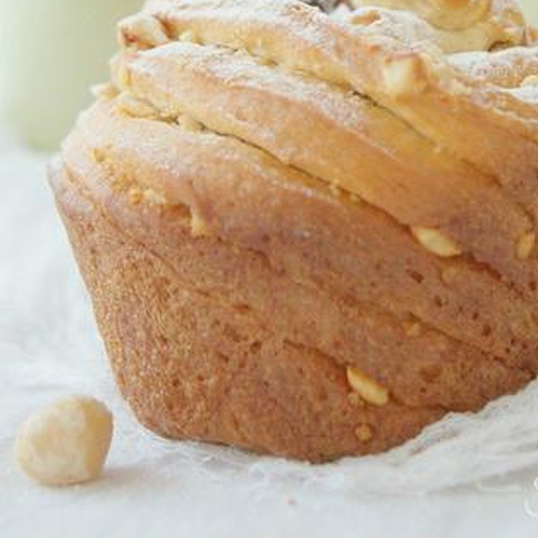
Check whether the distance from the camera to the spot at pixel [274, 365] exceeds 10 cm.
yes
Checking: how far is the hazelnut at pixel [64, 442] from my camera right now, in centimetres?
Somewhere near 31.4 cm.
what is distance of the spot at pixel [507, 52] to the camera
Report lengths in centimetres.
Somewhere near 34.0 cm.
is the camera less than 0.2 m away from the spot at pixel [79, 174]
no
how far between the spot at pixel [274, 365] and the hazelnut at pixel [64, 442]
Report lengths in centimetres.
That's roughly 3.0 cm.
